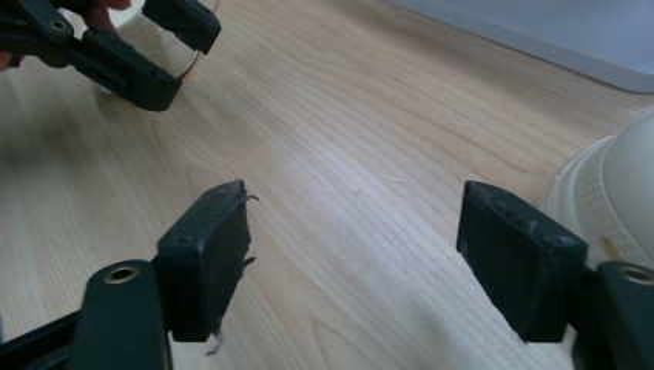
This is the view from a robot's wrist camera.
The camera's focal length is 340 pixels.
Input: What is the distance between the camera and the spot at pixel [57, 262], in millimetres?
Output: 193 millimetres
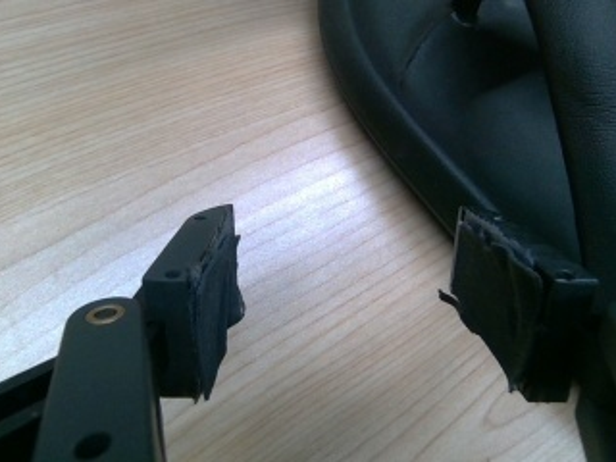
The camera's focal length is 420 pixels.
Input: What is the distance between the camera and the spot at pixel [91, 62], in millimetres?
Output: 154 millimetres
